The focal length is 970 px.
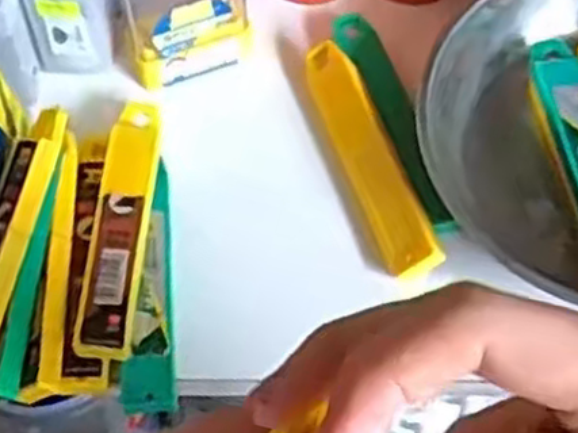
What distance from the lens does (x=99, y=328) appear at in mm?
421

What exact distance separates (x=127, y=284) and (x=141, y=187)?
5.0 centimetres

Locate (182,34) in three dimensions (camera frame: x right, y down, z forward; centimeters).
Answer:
(-5.3, -9.0, 48.4)

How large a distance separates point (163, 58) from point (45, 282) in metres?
0.133

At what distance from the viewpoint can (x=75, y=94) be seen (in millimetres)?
505

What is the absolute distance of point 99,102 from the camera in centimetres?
50.8

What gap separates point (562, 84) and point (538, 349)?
31.9 cm

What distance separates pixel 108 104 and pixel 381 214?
15.7cm

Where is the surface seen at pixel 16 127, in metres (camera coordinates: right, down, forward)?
(-0.132, -0.043, 0.471)

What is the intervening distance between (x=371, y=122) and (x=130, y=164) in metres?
0.119

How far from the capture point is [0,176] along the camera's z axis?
0.447m

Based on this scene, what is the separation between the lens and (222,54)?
508 mm

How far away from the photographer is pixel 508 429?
22.6cm

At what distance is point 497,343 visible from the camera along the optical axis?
190 millimetres

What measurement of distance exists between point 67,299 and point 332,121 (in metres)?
0.158

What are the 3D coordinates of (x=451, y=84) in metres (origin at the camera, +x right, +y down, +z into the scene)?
(0.081, -0.066, 0.488)

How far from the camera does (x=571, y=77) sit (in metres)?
0.484

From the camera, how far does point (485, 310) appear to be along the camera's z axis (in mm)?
190
